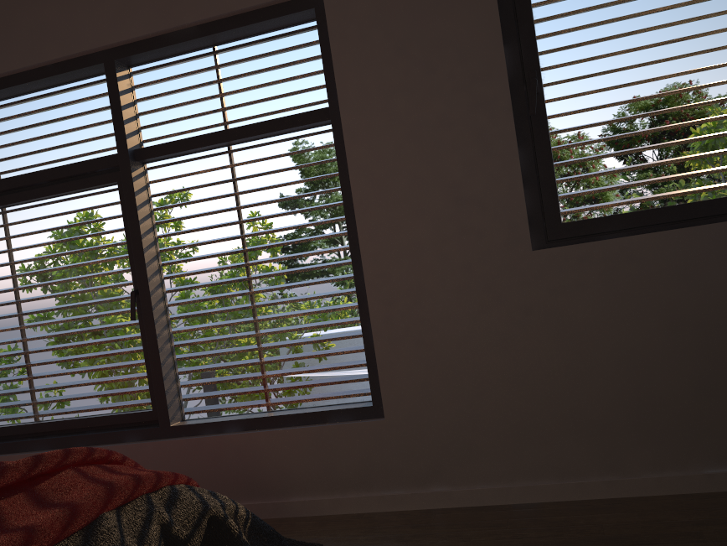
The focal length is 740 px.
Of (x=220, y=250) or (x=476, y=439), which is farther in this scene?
(x=220, y=250)

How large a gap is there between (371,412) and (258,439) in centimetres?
56

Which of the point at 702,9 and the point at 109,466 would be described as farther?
the point at 702,9

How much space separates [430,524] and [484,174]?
1483 mm

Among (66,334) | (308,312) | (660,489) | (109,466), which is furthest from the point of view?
(66,334)

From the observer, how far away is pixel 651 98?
10.2 ft

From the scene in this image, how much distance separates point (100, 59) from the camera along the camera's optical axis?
3.67 metres

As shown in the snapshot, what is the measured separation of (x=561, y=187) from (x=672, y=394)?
3.15ft

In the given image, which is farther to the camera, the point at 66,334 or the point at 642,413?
the point at 66,334

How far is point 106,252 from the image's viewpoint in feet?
12.5

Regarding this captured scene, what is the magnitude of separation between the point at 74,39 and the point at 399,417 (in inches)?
94.7

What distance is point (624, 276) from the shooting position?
10.0 feet

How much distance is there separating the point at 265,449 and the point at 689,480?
1.83m

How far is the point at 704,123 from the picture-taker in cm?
305

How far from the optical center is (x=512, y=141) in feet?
10.4

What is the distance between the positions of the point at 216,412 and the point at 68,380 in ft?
2.86

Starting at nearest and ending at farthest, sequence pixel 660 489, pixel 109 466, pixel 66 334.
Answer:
pixel 109 466 → pixel 660 489 → pixel 66 334

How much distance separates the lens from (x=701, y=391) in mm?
2997

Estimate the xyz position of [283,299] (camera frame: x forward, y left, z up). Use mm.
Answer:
(3596, 390, -131)

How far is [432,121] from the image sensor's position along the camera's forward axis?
3.23 m

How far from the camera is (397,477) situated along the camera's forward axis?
10.8 feet

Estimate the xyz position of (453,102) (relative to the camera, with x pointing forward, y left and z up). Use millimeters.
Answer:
(3212, -382, 722)

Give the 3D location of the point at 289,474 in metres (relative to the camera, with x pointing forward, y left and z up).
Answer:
(3.42, 0.35, -0.94)
